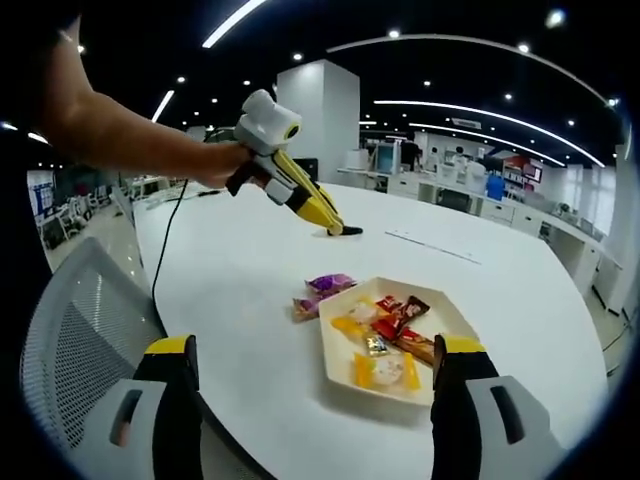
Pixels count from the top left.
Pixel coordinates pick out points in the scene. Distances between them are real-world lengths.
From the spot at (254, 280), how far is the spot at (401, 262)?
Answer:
30.8 cm.
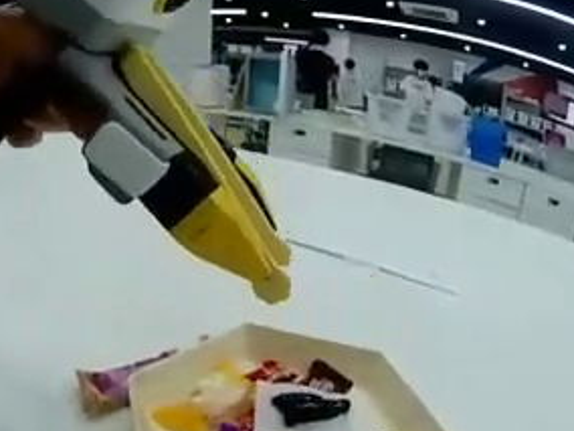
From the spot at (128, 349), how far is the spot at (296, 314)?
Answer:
17.5 cm.
